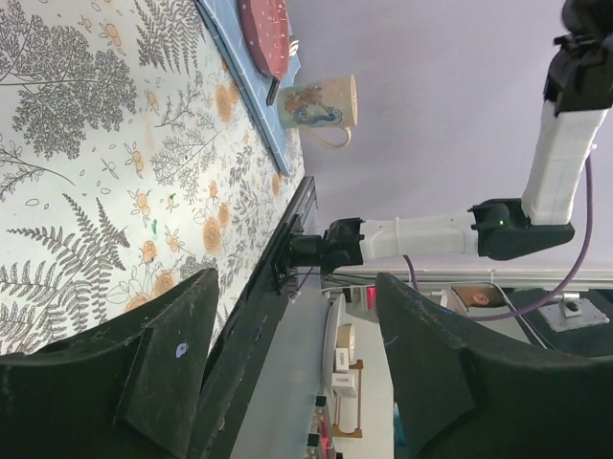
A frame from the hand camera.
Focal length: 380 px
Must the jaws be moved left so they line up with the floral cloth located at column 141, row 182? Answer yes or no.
yes
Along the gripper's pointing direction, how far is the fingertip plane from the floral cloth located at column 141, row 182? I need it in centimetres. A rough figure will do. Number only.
15
